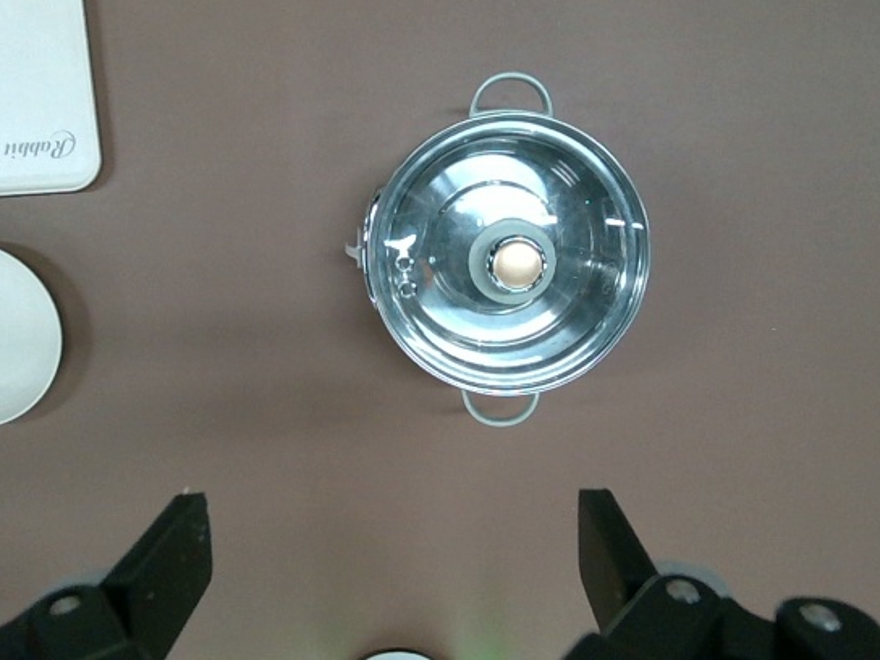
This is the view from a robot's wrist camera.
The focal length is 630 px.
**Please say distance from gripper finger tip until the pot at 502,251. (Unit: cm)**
33.0 centimeters.

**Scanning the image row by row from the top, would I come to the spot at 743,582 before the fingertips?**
No.

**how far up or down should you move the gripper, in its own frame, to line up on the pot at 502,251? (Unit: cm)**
4.0 centimeters up.

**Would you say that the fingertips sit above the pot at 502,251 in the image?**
No.

